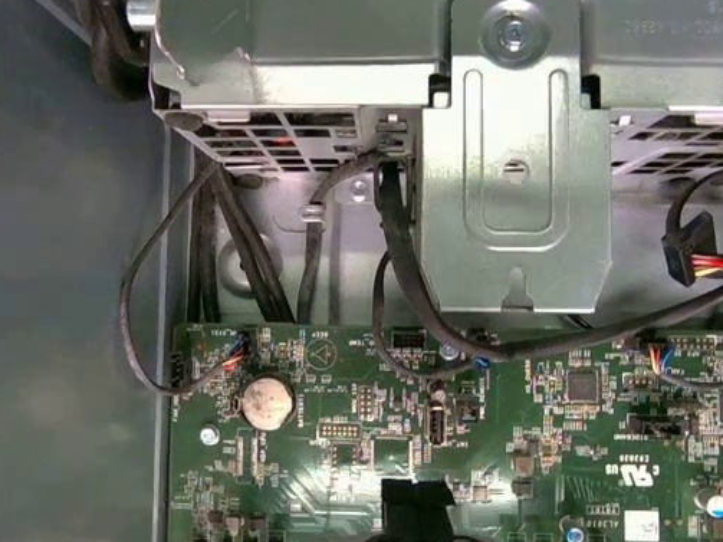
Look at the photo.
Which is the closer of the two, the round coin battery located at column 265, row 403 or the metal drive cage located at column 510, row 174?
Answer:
metal drive cage
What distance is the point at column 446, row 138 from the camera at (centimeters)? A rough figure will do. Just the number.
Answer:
15
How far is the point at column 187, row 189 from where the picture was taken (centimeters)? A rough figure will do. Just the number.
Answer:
21
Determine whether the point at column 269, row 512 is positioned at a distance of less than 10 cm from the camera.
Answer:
No
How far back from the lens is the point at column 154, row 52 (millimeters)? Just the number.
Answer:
151
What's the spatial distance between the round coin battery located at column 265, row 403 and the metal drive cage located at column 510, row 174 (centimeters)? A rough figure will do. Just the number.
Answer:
13
